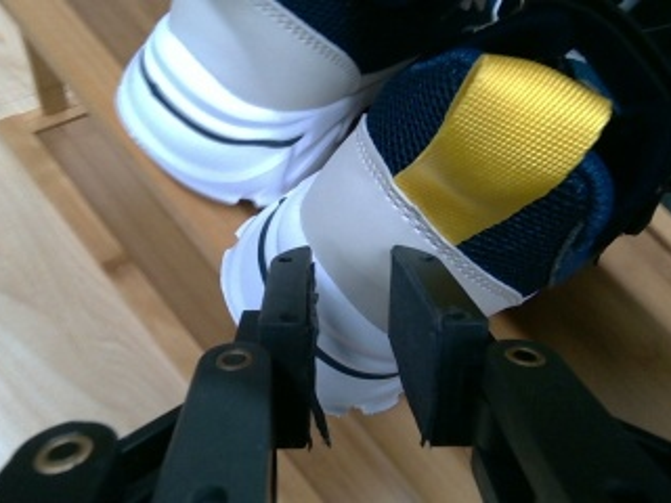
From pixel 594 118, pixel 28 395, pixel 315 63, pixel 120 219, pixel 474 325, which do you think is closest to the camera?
pixel 474 325

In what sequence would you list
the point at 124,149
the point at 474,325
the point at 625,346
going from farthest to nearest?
the point at 625,346, the point at 124,149, the point at 474,325

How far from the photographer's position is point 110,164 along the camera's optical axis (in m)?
0.36

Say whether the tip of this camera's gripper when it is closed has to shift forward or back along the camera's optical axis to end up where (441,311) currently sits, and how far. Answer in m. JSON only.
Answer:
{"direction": "back", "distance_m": 0.036}

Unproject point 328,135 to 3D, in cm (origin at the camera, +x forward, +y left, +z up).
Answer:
(17.3, 0.3, 4.4)

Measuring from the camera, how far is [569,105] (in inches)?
4.37

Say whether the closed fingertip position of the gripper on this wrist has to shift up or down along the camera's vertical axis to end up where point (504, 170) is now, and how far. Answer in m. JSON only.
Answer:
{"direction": "up", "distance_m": 0.027}

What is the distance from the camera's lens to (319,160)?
0.588 ft

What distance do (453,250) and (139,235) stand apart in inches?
11.22

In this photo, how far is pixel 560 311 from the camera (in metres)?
0.21

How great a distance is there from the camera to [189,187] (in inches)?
6.57

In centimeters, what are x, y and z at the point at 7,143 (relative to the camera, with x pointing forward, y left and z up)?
(34.0, 25.5, 8.4)

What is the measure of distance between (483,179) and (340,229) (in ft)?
0.14

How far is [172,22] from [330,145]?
6.9 cm

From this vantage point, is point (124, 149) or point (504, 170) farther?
point (124, 149)

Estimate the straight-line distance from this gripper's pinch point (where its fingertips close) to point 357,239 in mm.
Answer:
24

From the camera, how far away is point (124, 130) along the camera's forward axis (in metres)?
0.17

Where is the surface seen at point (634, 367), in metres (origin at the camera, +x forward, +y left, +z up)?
(0.215, -0.137, -0.054)

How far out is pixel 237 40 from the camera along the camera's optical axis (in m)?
0.14

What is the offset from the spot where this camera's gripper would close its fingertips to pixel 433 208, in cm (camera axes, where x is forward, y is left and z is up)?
(1.3, -2.3, 1.8)

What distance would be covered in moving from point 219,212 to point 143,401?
0.642 ft

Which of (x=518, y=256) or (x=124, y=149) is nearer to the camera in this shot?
(x=518, y=256)

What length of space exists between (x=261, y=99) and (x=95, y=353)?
0.788ft

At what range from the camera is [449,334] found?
0.242ft

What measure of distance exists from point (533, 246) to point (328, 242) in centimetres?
5.8

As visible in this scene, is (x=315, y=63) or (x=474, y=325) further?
(x=315, y=63)

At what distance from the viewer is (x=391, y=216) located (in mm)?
129
